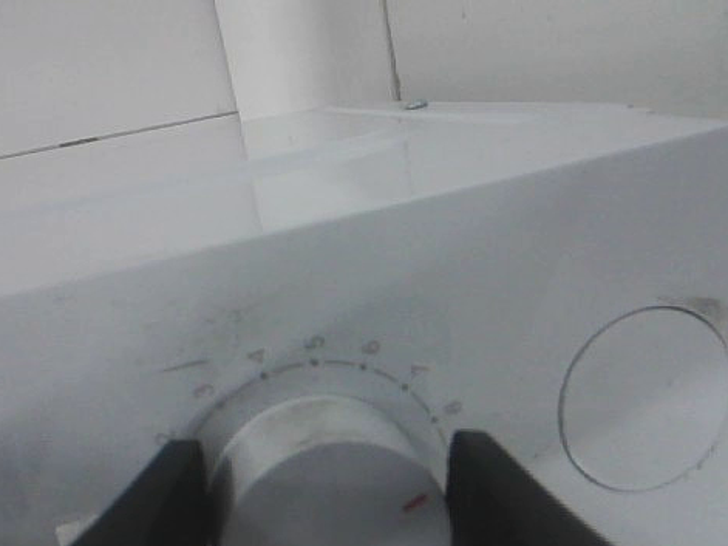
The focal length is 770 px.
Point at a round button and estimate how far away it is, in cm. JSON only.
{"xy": [645, 398], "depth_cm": 13.7}
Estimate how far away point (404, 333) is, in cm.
12.6
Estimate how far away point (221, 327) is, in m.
0.120
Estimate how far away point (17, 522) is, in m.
0.122
